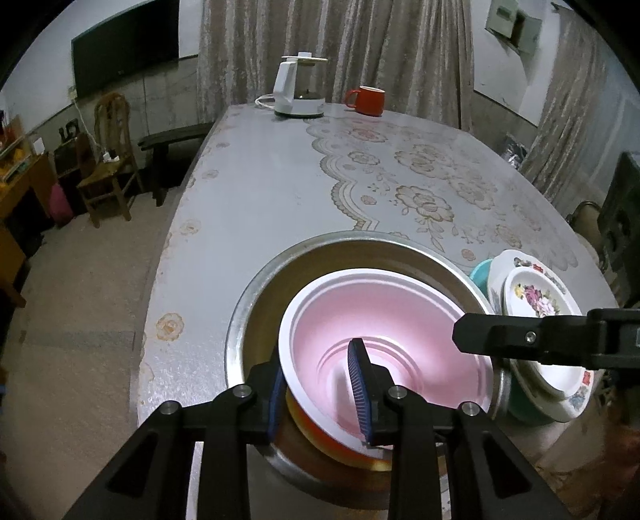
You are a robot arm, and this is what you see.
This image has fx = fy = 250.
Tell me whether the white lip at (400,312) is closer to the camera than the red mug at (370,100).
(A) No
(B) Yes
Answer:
(B) Yes
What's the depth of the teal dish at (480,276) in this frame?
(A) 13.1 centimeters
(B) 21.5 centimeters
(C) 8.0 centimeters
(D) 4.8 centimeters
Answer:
(B) 21.5 centimeters
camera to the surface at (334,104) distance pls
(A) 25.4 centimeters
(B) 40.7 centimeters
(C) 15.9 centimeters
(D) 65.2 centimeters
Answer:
(D) 65.2 centimeters
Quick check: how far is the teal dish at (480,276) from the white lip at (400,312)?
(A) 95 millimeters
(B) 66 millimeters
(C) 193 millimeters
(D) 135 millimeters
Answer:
(D) 135 millimeters
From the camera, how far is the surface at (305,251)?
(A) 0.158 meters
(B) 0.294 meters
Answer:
(A) 0.158 meters
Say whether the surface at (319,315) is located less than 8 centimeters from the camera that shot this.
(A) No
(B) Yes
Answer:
(A) No
